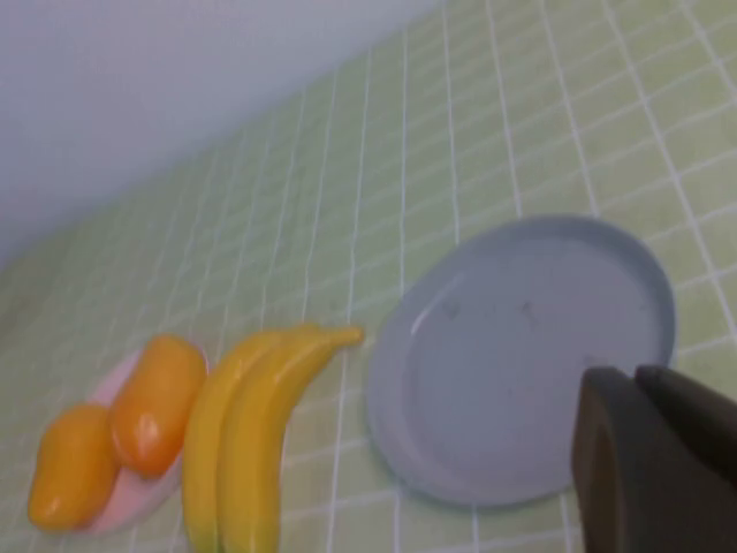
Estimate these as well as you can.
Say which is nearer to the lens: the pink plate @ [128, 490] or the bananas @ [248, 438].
bananas
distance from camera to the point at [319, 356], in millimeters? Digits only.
485
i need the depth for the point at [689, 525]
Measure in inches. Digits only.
2.9
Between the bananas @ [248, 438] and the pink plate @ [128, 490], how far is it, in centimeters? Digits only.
15.0
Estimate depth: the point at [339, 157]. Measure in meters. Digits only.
0.705
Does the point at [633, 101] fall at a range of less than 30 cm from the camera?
no
